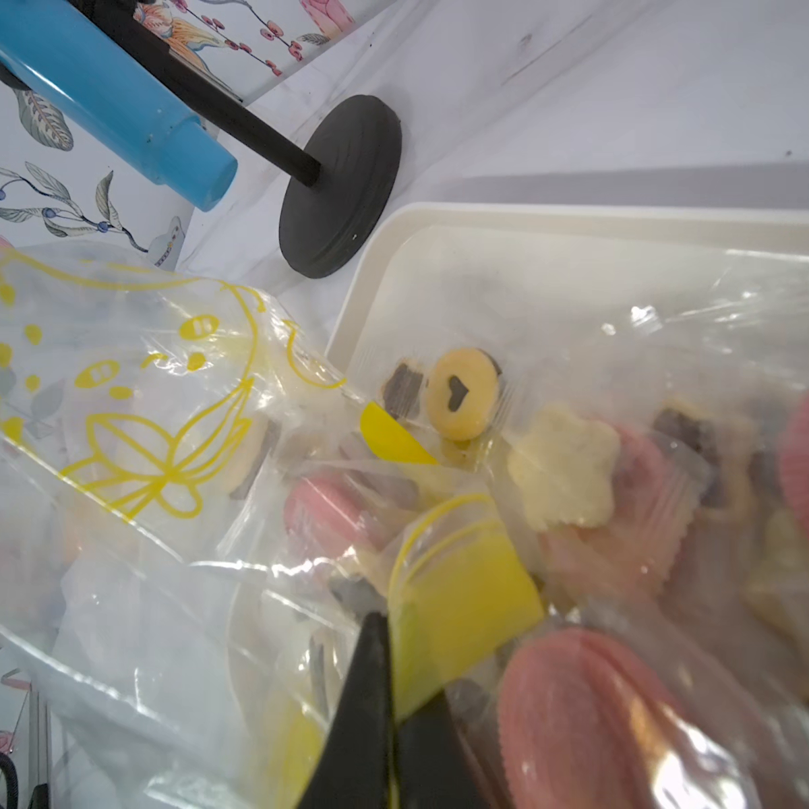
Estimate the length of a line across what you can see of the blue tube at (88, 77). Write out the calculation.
True size ≈ 3.0 cm
Edge pixels: (62, 111), (115, 44)
Size in the image = sqrt((115 - 62)^2 + (111 - 44)^2) = 85 px
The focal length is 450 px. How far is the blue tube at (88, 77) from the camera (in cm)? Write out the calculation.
Depth = focal length * true size / size in the image = 450 * 3.0 / 85 = 15.9 cm
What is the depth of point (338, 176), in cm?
26.7
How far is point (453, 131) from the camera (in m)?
0.222
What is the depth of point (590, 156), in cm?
16.0
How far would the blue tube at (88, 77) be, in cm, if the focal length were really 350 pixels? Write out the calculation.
Depth = focal length * true size / size in the image = 350 * 3.0 / 85 = 12.4 cm
